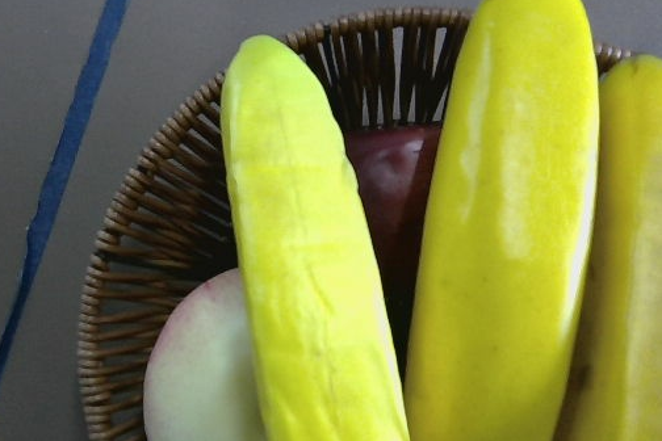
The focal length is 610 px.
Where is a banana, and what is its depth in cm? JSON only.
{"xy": [326, 364], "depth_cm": 13.5}
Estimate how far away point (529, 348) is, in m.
0.141
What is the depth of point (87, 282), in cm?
21.3
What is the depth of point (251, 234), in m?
0.148
